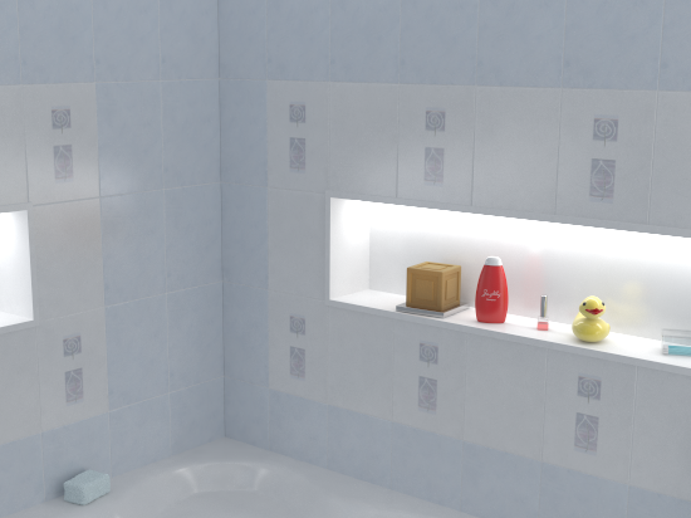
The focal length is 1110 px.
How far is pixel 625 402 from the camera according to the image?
9.40ft

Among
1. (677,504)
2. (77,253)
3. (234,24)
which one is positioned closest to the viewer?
(677,504)

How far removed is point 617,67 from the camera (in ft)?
9.05

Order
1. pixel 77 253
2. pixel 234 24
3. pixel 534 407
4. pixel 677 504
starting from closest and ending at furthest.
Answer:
pixel 677 504 < pixel 534 407 < pixel 77 253 < pixel 234 24

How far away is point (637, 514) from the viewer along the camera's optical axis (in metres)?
2.88

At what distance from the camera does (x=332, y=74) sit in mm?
3315

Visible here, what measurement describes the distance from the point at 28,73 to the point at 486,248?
139 centimetres

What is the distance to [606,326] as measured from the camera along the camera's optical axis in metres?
2.95

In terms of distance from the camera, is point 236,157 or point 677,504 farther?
point 236,157

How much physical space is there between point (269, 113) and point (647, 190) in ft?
4.12

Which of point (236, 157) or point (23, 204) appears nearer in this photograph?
point (23, 204)

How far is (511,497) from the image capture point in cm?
312

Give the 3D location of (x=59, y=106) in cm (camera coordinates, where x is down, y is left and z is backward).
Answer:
(-43, 81, -314)

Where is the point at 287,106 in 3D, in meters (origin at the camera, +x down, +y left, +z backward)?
(-0.47, 0.18, -3.44)

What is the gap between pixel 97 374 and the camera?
335 centimetres

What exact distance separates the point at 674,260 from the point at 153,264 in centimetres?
155

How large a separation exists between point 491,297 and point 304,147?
75 cm

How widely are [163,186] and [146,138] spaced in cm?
17

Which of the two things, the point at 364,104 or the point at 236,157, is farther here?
the point at 236,157

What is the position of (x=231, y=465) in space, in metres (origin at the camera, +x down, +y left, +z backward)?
(0.68, 0.37, -3.61)

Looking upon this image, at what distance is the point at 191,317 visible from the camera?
3.64 meters

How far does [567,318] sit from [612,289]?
0.16 meters

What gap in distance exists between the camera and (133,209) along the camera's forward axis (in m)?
3.39
